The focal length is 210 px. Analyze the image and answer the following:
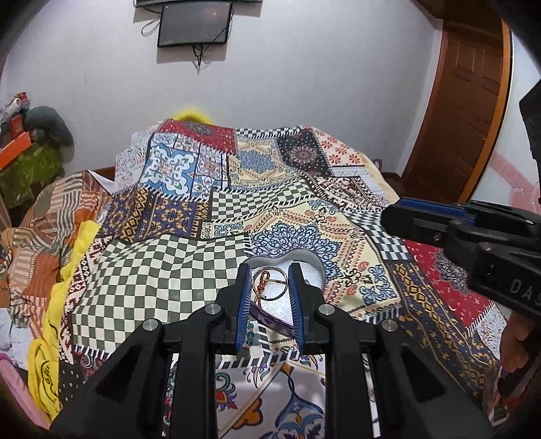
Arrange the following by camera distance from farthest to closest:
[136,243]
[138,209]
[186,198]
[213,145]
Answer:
[213,145] > [186,198] > [138,209] > [136,243]

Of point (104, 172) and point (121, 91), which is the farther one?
point (121, 91)

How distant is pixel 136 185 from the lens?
0.36 meters

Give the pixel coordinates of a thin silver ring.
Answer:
[271,283]

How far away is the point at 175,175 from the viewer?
0.41m

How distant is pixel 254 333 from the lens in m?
0.20

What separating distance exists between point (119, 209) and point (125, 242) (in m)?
0.12

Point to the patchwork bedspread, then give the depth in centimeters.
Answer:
(169, 270), 23.7 centimeters

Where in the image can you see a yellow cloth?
[51,304]

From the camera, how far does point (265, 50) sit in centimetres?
95.2

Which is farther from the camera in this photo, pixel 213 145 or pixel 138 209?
pixel 213 145

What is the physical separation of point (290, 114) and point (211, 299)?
4.436ft

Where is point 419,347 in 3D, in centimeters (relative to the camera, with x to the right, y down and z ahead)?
(5.3, 4.6, 4.9)

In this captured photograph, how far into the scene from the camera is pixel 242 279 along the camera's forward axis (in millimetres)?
102

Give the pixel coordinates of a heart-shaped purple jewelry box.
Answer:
(311, 270)

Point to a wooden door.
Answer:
(463, 101)

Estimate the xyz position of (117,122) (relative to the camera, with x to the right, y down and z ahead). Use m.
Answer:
(-0.963, -0.599, 0.936)

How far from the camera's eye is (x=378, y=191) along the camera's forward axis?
54.5 centimetres

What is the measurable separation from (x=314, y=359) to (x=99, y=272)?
0.951 ft

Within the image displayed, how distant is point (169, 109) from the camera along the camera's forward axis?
1.03 metres

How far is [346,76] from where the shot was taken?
117.2 cm

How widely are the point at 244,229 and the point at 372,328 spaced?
277 millimetres
